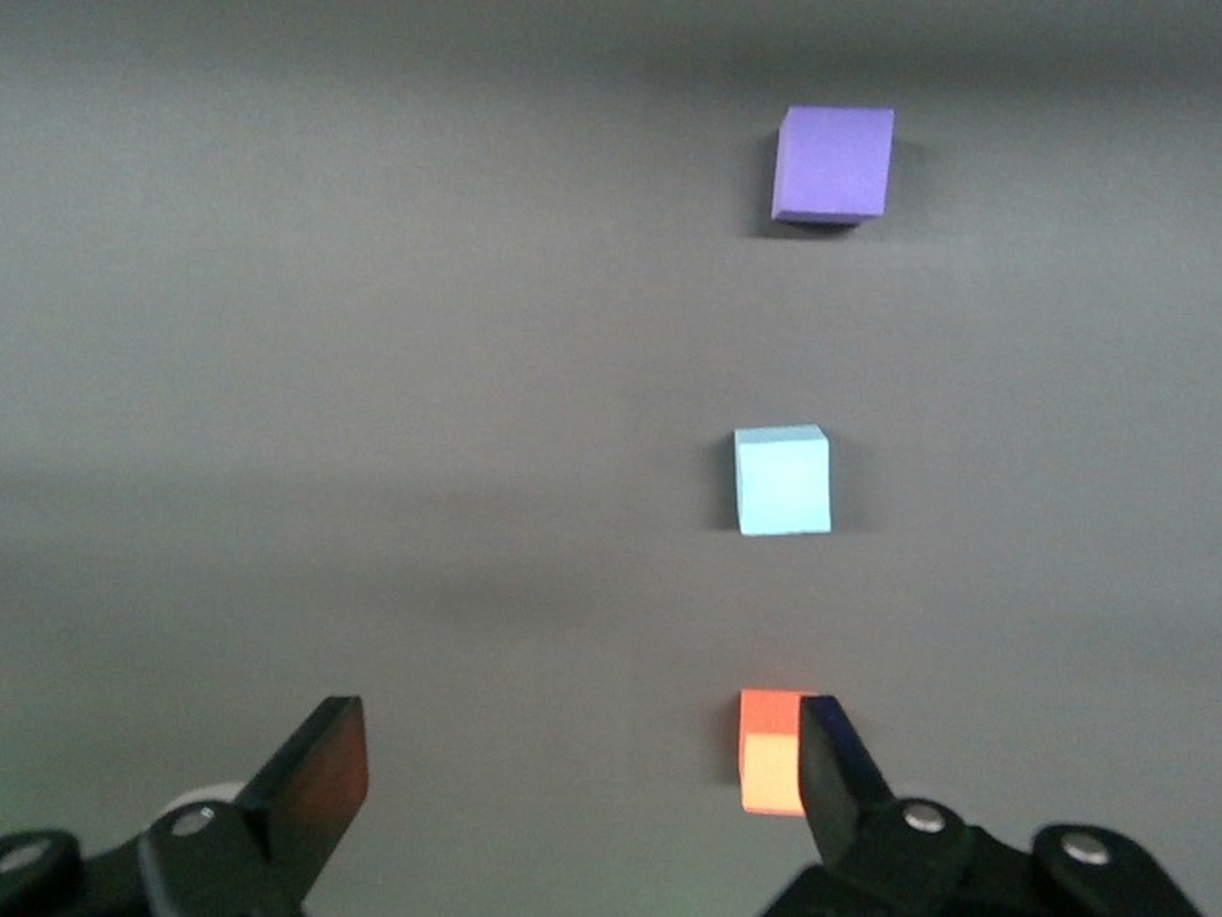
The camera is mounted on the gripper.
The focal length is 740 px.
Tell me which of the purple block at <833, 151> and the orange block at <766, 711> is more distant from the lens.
the orange block
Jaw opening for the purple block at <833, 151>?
6.4 cm
